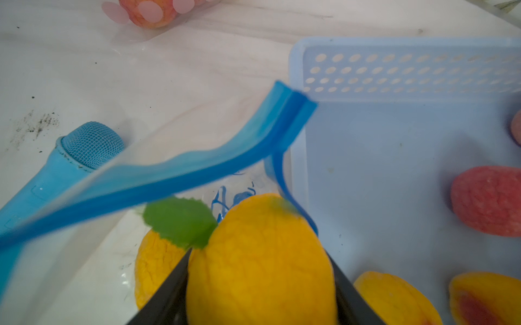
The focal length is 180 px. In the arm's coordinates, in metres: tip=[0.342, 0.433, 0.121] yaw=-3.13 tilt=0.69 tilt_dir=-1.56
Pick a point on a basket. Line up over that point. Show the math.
Basket: pixel (395, 70)
Where the gripper would land: (255, 259)
Offset right in the picture: about 0.124 m
Offset up in the picture: about 0.136 m
Picture right, in the arm's axes = (cos(yaw), sin(yaw)) = (cos(-3.13), sin(-3.13)) = (-1.000, -0.012)
Picture up, in the arm's axes = (-sin(yaw), cos(yaw)) = (0.012, -1.000)
Move = offset right * picture right + offset up * picture up = 0.124 * (-1.000, -0.012) + 0.136 * (0.012, -1.000) = (-0.122, -0.137) m
Target = tip + move = (0.342, 0.433) + (-0.122, -0.137) = (0.220, 0.296) m
Length of the move = sqrt((-0.122)^2 + (-0.137)^2) = 0.183 m
Lined up to begin with (within 0.02 m)? 0.183 >= 0.02, so no
